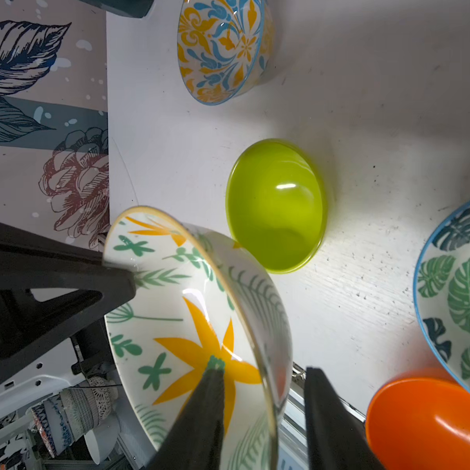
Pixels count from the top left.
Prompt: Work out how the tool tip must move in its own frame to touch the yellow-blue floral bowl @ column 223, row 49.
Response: 4.6 cm to the left, 12.8 cm up and 29.1 cm forward.

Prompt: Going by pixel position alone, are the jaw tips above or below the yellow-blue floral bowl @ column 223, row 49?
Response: Below.

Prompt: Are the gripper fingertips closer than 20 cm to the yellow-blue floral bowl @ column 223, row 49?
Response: No.

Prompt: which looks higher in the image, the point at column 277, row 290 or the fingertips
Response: The point at column 277, row 290.

